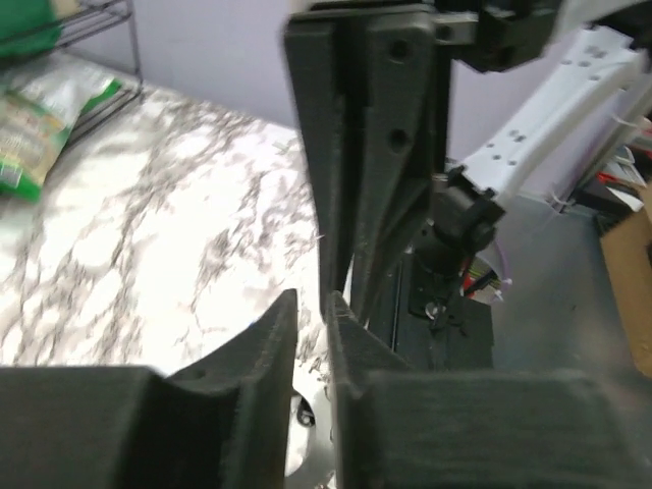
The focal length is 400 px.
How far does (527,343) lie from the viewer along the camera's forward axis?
1.683 feet

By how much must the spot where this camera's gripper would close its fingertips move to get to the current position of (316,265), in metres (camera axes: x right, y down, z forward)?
(-0.010, 0.002, 0.378)

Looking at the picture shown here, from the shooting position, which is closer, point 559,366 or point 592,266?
point 559,366

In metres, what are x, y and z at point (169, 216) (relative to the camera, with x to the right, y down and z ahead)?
(-0.210, -0.043, 0.526)

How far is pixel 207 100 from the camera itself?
78.2 cm

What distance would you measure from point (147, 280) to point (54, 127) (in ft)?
0.770

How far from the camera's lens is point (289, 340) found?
0.374ft

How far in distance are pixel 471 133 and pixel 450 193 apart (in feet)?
1.087

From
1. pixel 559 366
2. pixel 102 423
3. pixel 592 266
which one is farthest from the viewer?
pixel 592 266

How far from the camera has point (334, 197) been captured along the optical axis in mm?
171

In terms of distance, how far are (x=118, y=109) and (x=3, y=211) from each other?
0.255m

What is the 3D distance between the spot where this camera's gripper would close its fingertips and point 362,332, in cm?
5.0

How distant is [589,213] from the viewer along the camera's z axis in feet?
2.524

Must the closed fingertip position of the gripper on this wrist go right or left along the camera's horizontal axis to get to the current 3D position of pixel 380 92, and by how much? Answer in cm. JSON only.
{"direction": "right", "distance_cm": 2.6}

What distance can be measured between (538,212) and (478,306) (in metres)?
0.310

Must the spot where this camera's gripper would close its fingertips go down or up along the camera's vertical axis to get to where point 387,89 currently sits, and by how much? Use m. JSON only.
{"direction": "up", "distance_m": 0.078}

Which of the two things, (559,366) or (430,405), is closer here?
(430,405)

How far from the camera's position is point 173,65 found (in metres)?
0.747

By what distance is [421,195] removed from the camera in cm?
17.9

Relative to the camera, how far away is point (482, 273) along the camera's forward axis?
58.7 cm

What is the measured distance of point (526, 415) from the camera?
1.24 inches

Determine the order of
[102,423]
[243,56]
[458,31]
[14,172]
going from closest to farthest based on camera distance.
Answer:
[102,423], [458,31], [14,172], [243,56]

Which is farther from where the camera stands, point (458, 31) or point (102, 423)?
point (458, 31)

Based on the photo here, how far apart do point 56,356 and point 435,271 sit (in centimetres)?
44.4

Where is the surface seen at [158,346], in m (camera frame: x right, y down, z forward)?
(-0.172, 0.099, 0.401)

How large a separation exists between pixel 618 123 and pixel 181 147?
712mm

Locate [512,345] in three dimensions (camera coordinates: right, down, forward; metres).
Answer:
(0.235, 0.123, 0.506)
